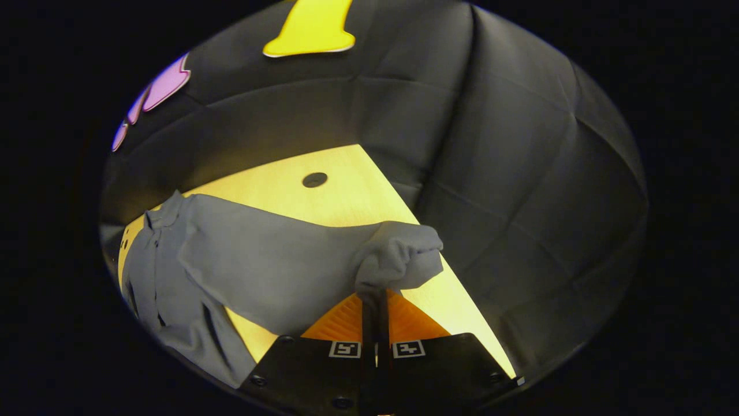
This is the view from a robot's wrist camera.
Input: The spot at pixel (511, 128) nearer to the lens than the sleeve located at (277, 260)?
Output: nope
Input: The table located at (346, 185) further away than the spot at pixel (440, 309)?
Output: yep
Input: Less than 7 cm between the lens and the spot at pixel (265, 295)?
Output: nope
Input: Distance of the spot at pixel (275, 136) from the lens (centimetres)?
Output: approx. 34.8 cm
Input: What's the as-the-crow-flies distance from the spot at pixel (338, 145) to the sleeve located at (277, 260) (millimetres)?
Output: approx. 367 mm
